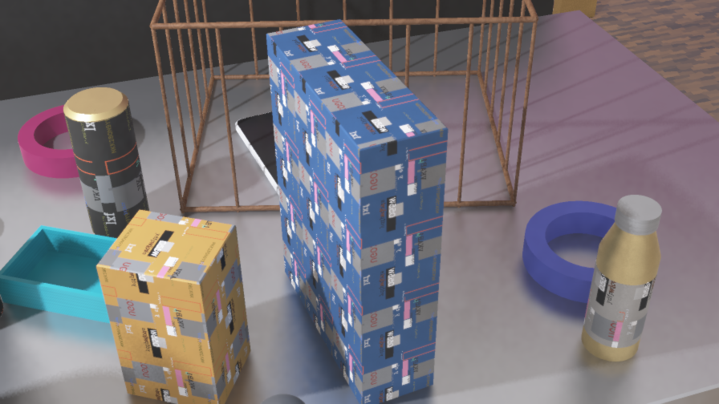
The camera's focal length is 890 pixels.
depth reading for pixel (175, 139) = 939 millimeters
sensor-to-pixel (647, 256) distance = 623 millimeters
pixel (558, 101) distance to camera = 994 millimeters
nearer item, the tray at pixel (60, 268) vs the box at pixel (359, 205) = the box
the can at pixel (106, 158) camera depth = 743 millimeters
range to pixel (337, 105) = 549 millimeters
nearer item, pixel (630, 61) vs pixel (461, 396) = pixel (461, 396)
